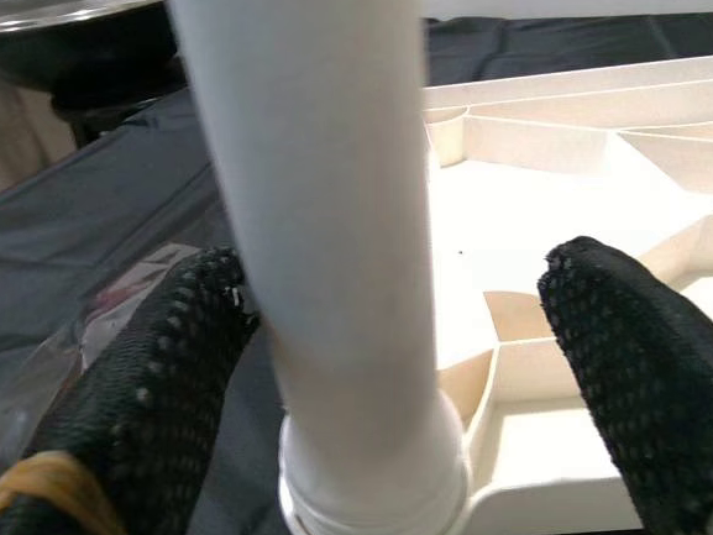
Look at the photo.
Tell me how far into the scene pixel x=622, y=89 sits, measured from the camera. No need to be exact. 33 cm
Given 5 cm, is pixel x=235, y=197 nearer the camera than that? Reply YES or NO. NO
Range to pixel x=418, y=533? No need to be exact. 10 cm
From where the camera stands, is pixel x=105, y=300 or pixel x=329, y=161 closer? pixel x=329, y=161
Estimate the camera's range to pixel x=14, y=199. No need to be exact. 45 cm
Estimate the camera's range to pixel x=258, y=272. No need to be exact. 8 cm
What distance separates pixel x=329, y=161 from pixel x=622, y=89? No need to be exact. 33 cm
